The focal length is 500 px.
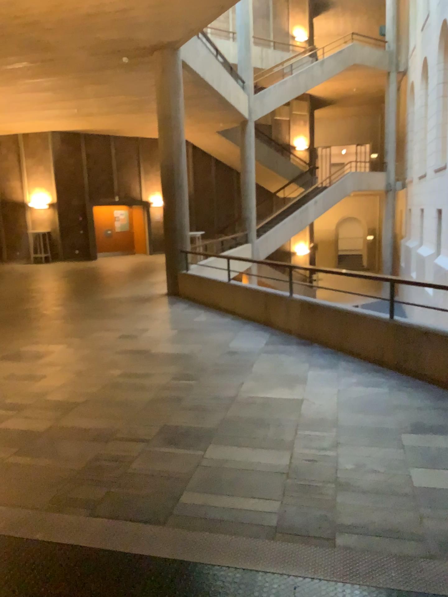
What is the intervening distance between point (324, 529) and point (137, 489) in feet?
3.69

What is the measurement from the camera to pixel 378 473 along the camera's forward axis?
3133 millimetres

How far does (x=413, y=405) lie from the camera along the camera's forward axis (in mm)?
4168

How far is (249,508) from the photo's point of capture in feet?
9.23

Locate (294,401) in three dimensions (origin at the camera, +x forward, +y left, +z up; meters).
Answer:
(4.34, -0.62, -0.95)

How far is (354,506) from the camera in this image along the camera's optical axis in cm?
280

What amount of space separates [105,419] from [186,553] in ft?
5.97

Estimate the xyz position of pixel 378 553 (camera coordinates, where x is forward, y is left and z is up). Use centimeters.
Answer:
(241, -75, -126)

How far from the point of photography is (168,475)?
3176 millimetres

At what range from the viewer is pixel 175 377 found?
4.98 m

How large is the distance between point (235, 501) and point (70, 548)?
3.04 ft

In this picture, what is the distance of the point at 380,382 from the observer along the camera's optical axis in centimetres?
472

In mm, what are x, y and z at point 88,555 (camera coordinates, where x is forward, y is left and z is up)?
(2445, 656, -1286)

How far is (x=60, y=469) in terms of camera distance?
3.30m

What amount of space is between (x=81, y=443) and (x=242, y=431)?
1.19 meters

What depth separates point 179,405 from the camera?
4.33m
